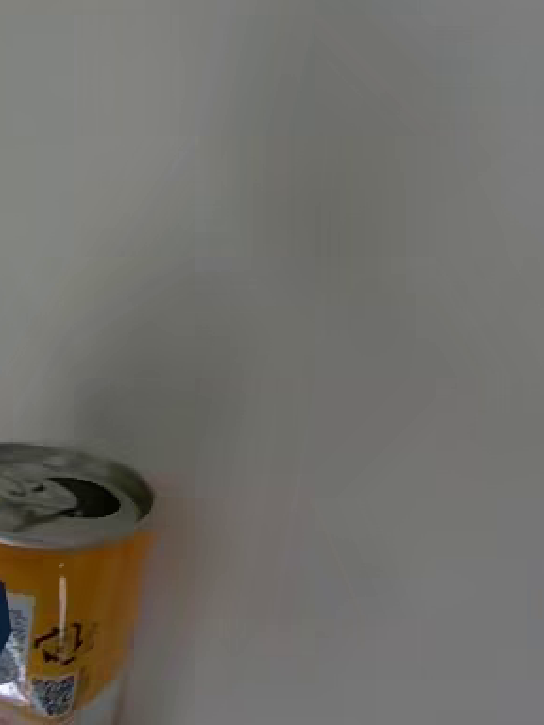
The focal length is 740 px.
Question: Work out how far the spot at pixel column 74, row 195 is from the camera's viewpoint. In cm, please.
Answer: around 19.2 cm

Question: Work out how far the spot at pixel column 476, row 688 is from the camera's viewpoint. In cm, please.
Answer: around 18.1 cm

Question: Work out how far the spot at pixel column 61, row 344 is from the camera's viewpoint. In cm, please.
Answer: around 20.0 cm

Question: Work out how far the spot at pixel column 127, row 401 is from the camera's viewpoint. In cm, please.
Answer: around 19.7 cm

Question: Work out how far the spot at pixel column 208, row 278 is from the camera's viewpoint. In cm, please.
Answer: around 18.5 cm

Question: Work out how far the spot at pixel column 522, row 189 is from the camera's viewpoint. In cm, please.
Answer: around 16.1 cm

